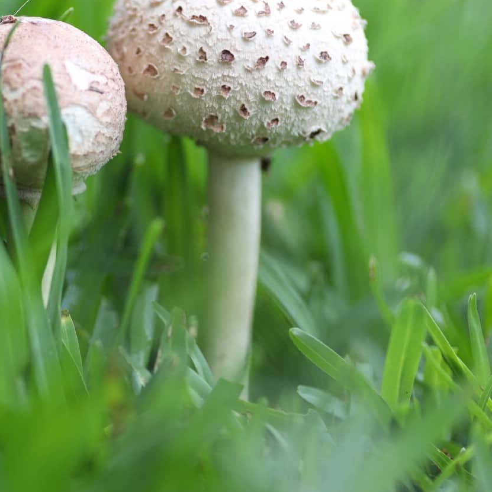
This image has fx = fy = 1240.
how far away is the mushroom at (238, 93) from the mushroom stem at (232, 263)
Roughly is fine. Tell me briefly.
Somewhere around 56mm.

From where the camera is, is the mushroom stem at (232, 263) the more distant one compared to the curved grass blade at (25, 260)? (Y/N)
Y

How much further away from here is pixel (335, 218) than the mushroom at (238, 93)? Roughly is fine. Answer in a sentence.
Depth difference is 74mm.

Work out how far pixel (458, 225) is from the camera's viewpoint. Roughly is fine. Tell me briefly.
About 374mm.

